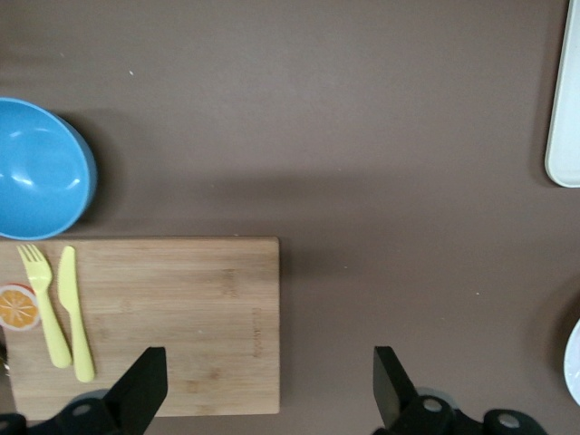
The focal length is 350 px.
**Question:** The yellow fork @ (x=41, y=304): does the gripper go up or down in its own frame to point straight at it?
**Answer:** In the gripper's own frame, pointing straight at the yellow fork @ (x=41, y=304) requires the gripper to move down.

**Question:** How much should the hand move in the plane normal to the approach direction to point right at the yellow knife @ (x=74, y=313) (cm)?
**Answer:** In the gripper frame, pointing the fingers straight at the yellow knife @ (x=74, y=313) calls for a shift of 24 cm to the left and 7 cm down.

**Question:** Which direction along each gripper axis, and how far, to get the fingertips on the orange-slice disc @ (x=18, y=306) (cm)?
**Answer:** Move the gripper 30 cm to the left, 6 cm down and 23 cm forward.

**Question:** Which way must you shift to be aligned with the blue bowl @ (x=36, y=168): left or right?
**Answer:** Looks like left.

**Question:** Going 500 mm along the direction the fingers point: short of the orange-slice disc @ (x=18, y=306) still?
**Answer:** No.

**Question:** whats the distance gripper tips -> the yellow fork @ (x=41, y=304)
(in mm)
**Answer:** roughly 360 mm

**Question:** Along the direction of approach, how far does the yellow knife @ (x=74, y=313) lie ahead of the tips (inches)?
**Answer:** That'd be 9 in.

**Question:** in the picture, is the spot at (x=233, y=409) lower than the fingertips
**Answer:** Yes.

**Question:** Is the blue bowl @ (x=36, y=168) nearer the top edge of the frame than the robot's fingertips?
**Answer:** Yes.

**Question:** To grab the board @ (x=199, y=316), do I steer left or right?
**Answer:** Confirmed: left.

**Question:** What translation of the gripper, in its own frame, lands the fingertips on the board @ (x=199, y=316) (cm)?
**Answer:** In the tool frame, the offset from the fingertips to the board @ (x=199, y=316) is 10 cm to the left, 7 cm down and 25 cm forward.

